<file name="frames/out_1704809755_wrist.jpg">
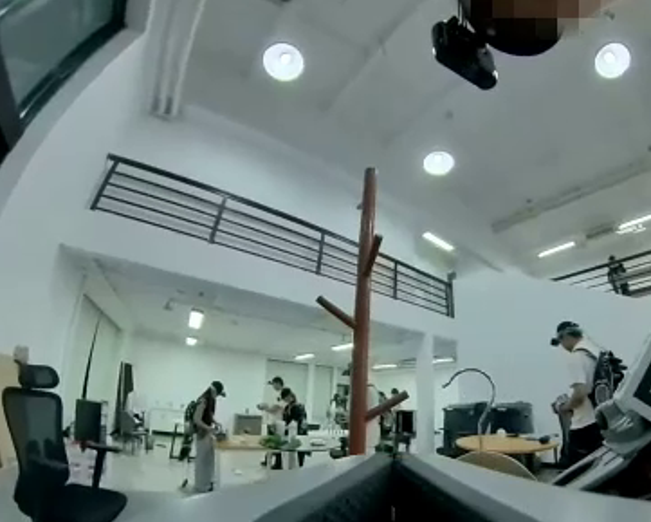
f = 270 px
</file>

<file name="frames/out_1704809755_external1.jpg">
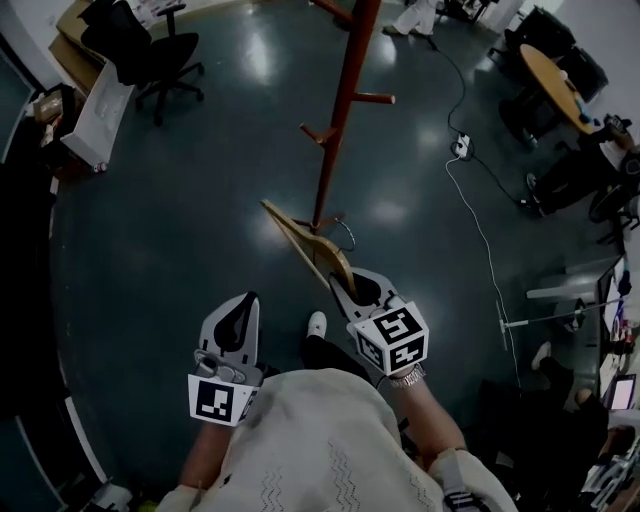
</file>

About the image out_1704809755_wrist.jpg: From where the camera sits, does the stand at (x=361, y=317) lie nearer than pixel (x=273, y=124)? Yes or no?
Yes
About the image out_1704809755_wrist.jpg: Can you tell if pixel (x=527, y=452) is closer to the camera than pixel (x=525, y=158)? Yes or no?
Yes
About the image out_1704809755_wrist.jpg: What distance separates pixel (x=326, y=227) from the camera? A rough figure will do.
It's roughly 5.0 m from the lens.
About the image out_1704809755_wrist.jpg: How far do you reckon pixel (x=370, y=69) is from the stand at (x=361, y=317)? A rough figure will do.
The distance is about 4.5 m.
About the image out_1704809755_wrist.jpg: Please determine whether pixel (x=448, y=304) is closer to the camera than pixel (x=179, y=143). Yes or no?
No
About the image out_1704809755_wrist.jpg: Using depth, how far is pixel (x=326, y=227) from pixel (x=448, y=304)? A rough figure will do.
Roughly 3.0 m in a straight line.
